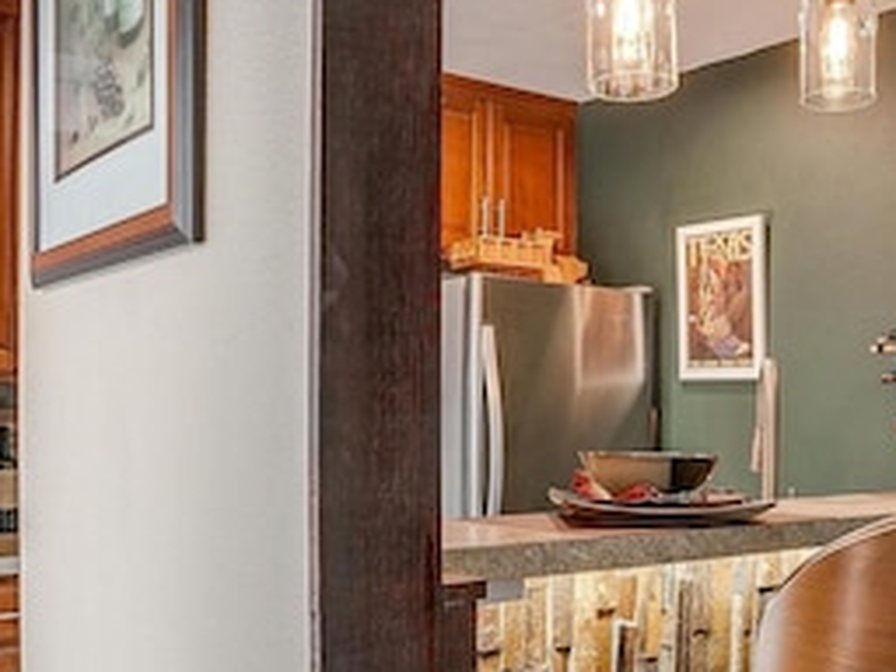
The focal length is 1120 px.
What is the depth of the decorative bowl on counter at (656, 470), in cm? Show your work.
Opposite edges: (580, 470), (714, 470)
Physical size ≈ 19.8 cm
Size in pixels = 714 - 580 = 134 px
Depth = focal length · physical size / size in pixels = 1120 · 19.8 / 134 = 165.5 cm
